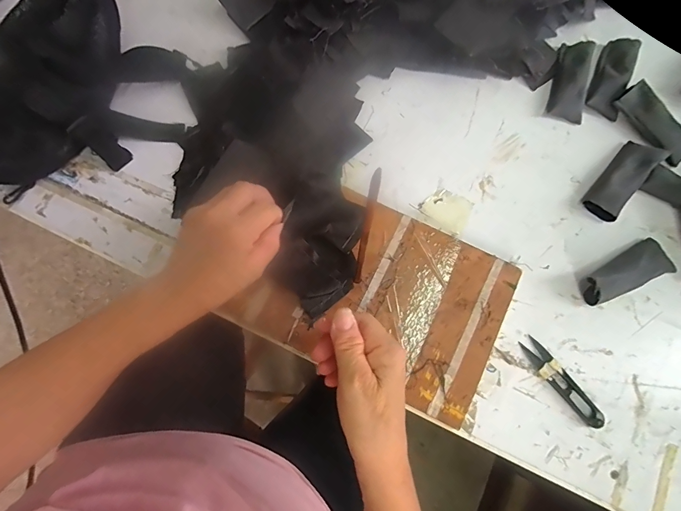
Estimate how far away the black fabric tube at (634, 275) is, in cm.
39.4
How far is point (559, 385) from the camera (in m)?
0.371
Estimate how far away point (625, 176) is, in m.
0.409
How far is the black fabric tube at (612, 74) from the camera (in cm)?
45.2
